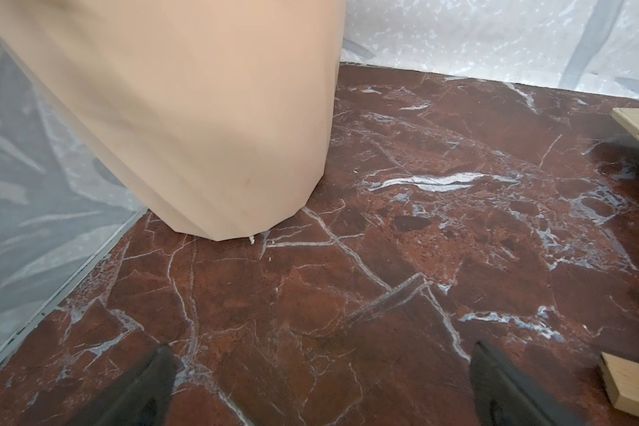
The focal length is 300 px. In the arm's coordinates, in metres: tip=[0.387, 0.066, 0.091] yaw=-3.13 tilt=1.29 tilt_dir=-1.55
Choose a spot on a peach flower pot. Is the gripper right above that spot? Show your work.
Peach flower pot: at (190, 79)
Where the gripper would land: (330, 423)
Error right in the picture ≈ -0.051 m
Error up in the picture ≈ 0.085 m
Picture right, in the arm's axes = (cos(yaw), sin(yaw)) = (cos(-3.13), sin(-3.13)) = (-1.000, -0.012)
Picture up, in the arm's axes = (-sin(yaw), cos(yaw)) = (0.012, -1.000)
Move = error right × picture right + error up × picture up = -0.051 × (-1.000, -0.012) + 0.085 × (0.012, -1.000) = (0.052, -0.084) m
Target = tip + move = (0.387, 0.066) + (0.052, -0.084) = (0.439, -0.018) m
Length of the move = √(0.052² + (-0.084)²) = 0.099 m
Lined up (within 0.02 m)? 0.099 ≥ 0.02, so no
